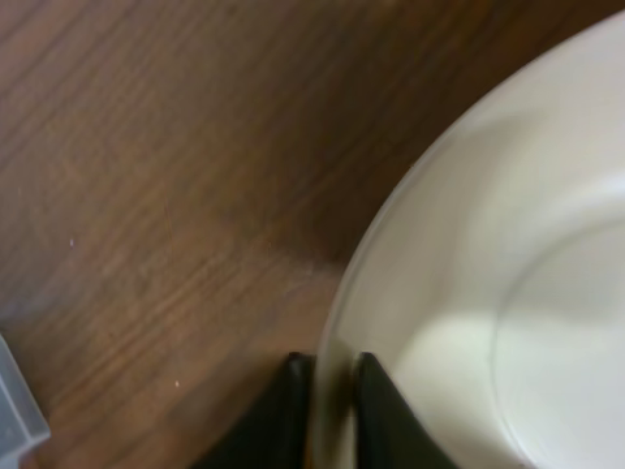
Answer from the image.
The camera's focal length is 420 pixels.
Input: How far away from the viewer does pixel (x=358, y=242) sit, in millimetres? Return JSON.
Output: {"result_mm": 146}
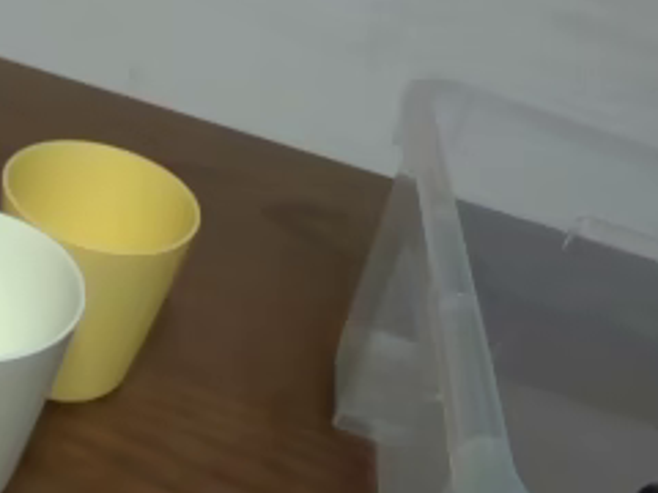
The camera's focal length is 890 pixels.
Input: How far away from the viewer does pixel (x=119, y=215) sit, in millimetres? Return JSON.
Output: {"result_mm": 356}
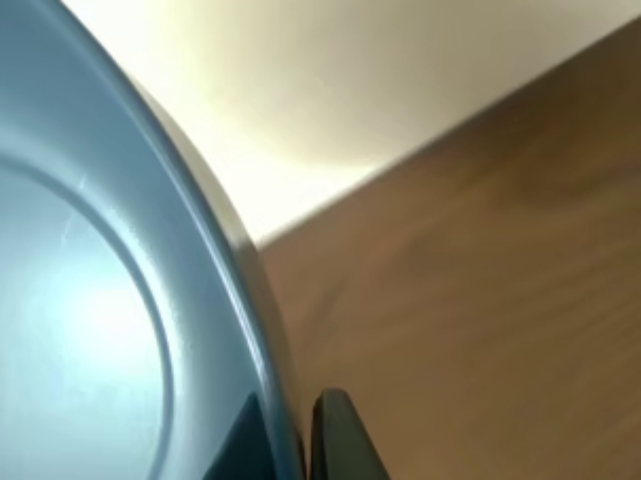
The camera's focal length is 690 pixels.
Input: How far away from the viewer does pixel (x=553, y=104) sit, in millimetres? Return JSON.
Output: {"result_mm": 476}
